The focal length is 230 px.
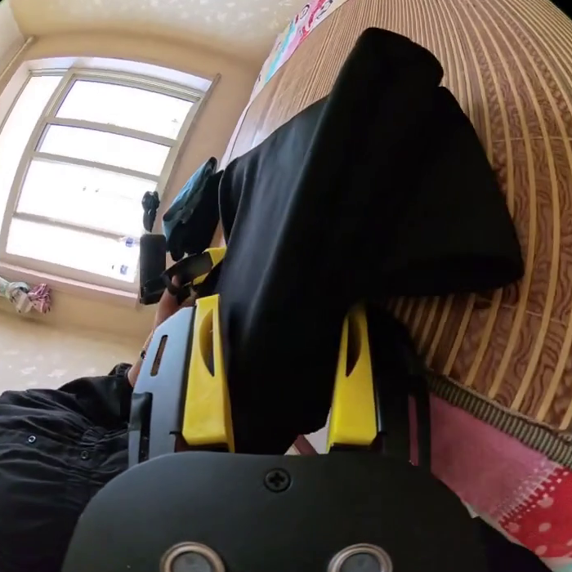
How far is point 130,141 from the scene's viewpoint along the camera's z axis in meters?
1.279

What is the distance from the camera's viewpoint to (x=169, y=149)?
1425mm

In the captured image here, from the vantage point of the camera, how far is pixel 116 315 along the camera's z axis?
1.341 meters

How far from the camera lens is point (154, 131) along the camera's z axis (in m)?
1.341

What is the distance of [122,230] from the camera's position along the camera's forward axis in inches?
54.80

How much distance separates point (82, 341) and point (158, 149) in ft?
4.767

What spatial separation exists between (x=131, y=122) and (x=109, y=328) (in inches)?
60.96

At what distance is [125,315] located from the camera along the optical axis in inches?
54.02

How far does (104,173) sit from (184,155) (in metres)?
0.640

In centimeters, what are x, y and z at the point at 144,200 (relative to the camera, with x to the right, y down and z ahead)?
(-94.1, -58.9, 131.1)

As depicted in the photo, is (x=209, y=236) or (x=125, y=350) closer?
(x=209, y=236)

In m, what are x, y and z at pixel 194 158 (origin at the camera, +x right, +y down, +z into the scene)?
(-0.605, -0.874, 1.353)

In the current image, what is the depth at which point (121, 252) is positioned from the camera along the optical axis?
55.42 inches

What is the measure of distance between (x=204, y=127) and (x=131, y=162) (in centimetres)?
59.1

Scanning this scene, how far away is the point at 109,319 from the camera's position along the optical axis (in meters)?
1.318

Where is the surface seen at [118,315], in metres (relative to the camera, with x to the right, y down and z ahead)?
(-1.184, 0.190, 1.347)

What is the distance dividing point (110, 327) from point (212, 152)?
55.65 inches

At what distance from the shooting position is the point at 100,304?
127.3 cm

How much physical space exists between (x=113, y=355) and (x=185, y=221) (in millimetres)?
1107
